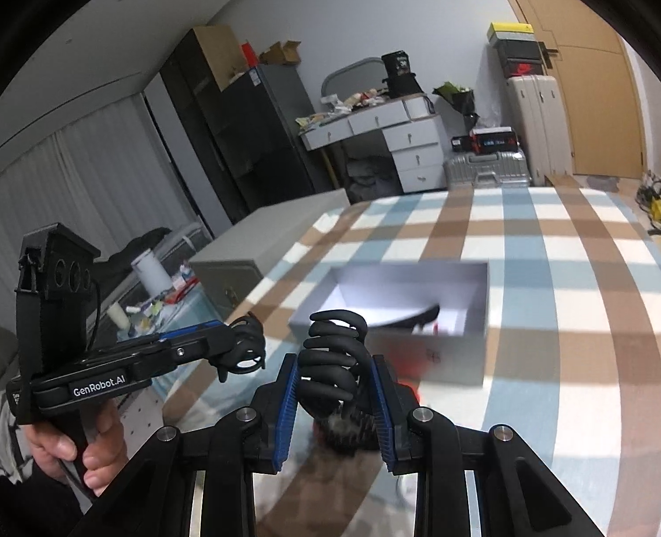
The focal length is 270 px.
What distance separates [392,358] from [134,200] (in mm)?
3599

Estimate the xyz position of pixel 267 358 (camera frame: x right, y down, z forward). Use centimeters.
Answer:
(-8.0, 11.2, 32.2)

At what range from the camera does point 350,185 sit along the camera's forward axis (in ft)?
6.866

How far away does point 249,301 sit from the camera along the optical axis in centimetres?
46.7

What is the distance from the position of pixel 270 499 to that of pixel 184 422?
0.568 feet

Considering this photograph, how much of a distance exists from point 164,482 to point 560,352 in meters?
0.278

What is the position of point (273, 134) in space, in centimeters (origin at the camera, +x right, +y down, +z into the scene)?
(-44.1, -105.1, 191.2)

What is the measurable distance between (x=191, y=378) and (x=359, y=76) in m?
2.178

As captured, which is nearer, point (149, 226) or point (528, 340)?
point (528, 340)

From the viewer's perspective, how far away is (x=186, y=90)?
6.689ft

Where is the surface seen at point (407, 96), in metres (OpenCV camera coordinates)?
(0.454, -1.056, 1.364)

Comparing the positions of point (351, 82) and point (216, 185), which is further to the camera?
point (216, 185)

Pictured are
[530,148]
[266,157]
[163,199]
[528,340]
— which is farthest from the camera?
[163,199]

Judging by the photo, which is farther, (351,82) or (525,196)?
(351,82)

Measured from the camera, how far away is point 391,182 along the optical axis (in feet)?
6.199

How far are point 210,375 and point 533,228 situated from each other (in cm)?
53.0

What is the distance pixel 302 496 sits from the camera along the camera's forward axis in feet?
0.513

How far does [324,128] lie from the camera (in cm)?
173.4

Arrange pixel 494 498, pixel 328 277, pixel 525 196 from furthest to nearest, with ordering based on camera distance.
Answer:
pixel 525 196, pixel 328 277, pixel 494 498

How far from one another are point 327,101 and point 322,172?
60.6 centimetres

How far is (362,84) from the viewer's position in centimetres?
173.6

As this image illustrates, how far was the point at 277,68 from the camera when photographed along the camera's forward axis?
1746 millimetres

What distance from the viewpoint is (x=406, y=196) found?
25.01 inches
